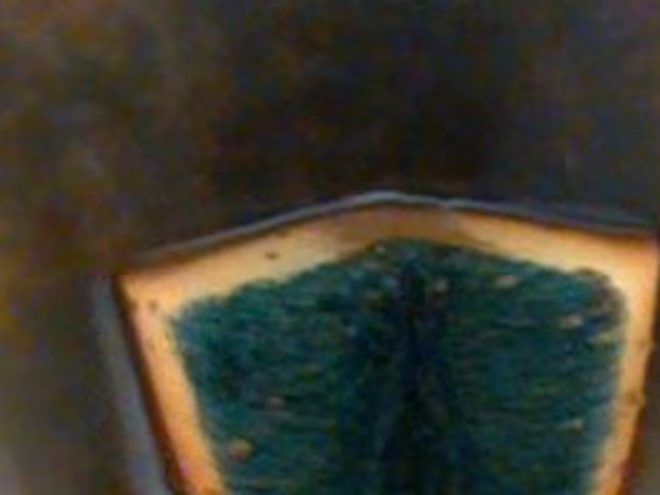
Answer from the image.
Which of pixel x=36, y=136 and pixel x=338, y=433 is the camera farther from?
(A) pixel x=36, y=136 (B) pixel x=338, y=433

A

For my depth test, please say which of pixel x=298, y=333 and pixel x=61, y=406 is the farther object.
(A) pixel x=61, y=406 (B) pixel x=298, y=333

A

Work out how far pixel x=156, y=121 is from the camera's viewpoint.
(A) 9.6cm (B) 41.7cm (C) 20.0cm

A

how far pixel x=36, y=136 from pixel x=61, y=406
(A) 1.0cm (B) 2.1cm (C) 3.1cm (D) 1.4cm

C

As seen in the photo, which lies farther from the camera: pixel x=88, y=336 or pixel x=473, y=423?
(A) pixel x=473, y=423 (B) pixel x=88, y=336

B

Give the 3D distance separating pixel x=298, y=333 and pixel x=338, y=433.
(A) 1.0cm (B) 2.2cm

A

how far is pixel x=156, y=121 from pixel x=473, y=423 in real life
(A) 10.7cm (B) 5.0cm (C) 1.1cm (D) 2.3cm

B

